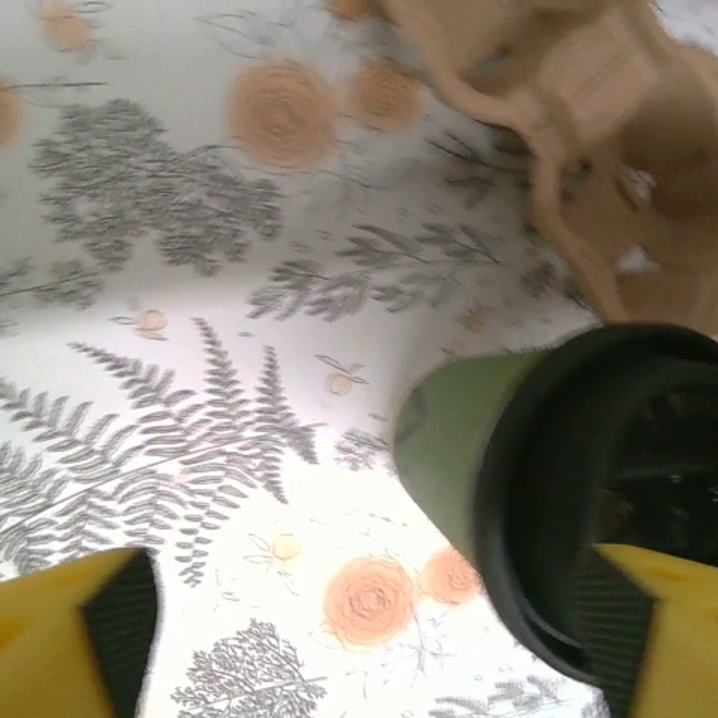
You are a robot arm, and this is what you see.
- Would a gripper entering from the left border of the photo reach the brown pulp carrier tray near (x=666, y=127) sooner than one entering from the right border?
a) no
b) yes
- a) no
- If the camera had to dodge the brown pulp carrier tray near (x=666, y=127), which way should it dodge, left or right?
a) left
b) right
- a) left
- To get the green cup closer to the gripper, should someone slide it left or right in the camera image?
a) right
b) left
- b) left
